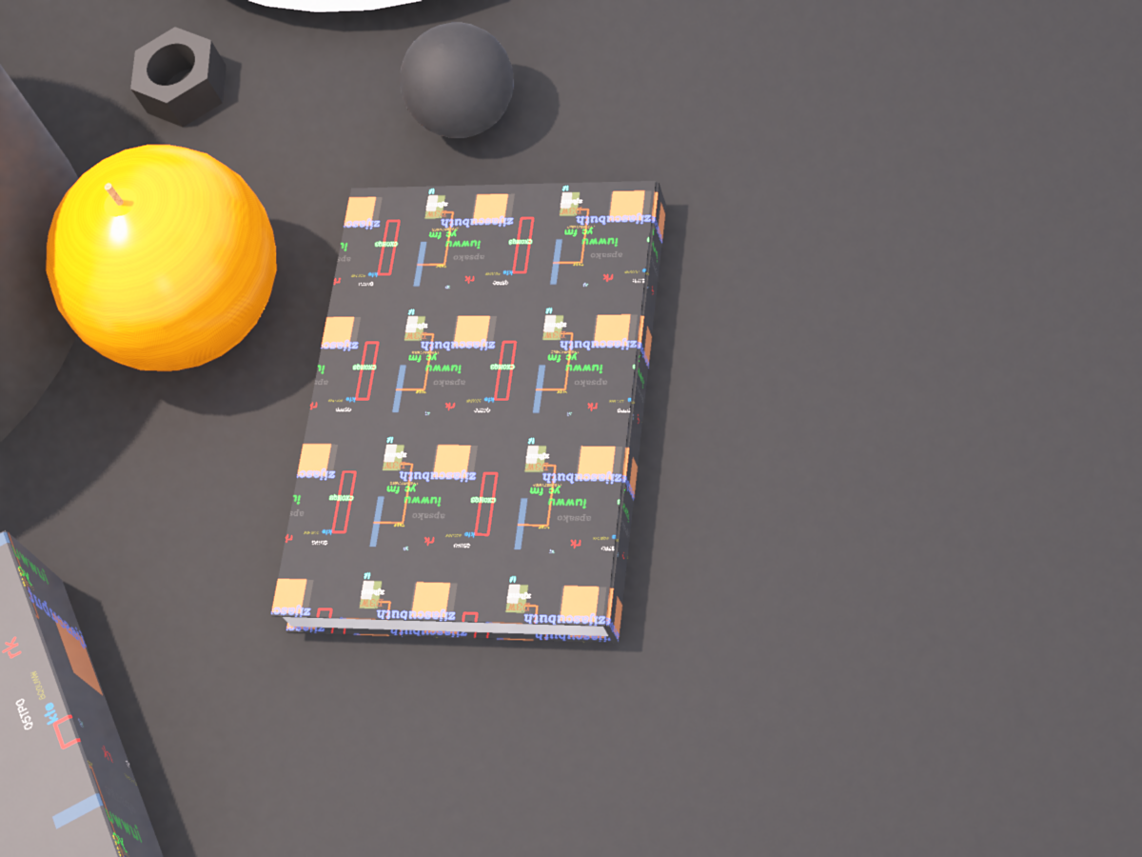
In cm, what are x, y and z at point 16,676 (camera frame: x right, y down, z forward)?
(-18.1, 8.1, 67.3)

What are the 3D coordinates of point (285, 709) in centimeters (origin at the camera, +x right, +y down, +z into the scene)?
(-9.7, 9.5, 69.8)

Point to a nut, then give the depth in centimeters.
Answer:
[170,62], 82.9 centimeters

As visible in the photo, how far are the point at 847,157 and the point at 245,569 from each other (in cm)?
26.1

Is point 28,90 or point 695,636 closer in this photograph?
point 695,636

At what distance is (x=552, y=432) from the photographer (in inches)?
27.76

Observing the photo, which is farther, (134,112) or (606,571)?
(134,112)

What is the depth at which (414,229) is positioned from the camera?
0.756 m

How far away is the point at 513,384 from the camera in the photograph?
2.352 feet

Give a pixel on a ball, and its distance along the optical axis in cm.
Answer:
(456, 80), 75.4 cm

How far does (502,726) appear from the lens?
0.678 metres

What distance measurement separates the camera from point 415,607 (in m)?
0.687

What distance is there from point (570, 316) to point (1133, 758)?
241 millimetres

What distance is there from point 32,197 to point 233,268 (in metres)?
0.088

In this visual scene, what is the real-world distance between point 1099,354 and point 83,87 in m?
0.421

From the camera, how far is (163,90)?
0.811 meters

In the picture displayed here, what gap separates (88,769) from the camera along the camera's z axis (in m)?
0.653

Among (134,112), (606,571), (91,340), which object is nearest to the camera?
(606,571)

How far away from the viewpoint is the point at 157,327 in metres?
0.717
